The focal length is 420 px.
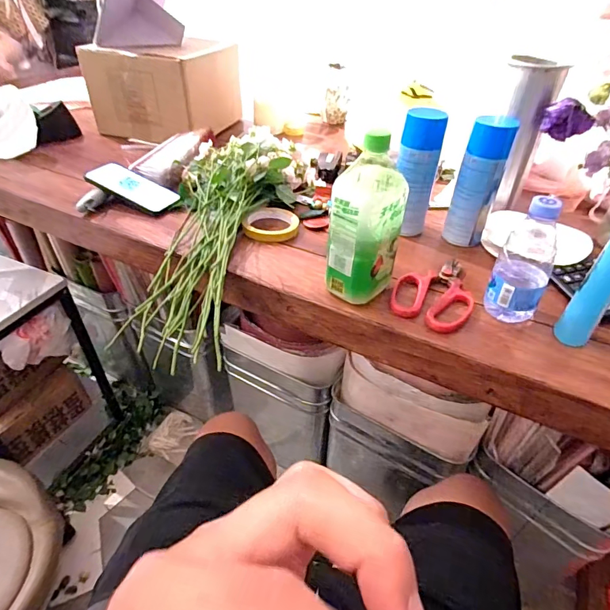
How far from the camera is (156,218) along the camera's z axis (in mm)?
740

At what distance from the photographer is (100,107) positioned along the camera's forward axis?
1030 millimetres

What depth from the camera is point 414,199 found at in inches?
26.88

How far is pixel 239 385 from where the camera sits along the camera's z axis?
1.16 m

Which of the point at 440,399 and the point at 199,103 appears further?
the point at 199,103

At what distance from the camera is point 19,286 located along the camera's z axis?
904 millimetres

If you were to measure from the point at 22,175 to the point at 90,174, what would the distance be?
21.4 centimetres

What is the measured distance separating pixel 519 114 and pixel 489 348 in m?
0.43

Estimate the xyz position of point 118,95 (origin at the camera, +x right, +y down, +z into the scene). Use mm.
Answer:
(-436, -490, 975)

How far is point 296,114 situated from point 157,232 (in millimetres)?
733

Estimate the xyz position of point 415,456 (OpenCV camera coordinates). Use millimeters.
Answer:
(222, 305, 837)

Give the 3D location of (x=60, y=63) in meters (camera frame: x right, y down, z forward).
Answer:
(-1.174, -1.160, 2.001)

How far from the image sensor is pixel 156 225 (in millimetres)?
732

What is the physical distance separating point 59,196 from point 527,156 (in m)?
0.86

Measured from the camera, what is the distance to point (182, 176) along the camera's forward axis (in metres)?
0.82

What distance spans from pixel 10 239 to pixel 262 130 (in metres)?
0.83

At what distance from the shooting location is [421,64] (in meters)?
1.09

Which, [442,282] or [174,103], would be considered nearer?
[442,282]

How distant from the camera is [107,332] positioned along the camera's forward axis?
47.41 inches

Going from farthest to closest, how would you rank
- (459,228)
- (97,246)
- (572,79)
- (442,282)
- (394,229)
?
(572,79)
(97,246)
(459,228)
(442,282)
(394,229)

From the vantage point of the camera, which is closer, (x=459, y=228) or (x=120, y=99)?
(x=459, y=228)

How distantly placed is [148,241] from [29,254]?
743 mm

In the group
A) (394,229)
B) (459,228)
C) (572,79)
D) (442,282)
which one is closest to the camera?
(394,229)
